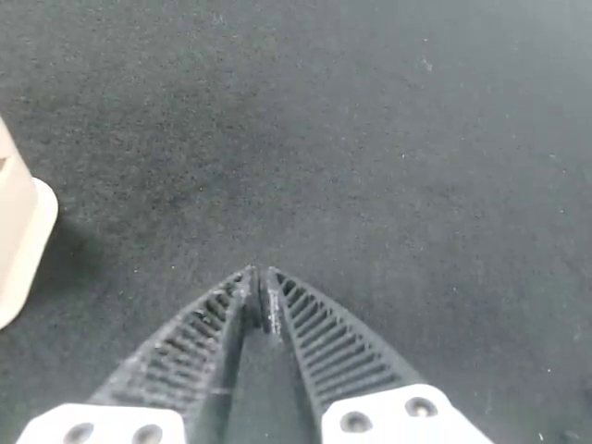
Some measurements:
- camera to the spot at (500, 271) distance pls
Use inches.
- 8.8 inches
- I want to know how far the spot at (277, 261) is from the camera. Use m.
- 0.199 metres
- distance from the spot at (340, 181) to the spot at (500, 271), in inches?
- 3.8 inches
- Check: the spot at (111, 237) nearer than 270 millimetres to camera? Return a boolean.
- true
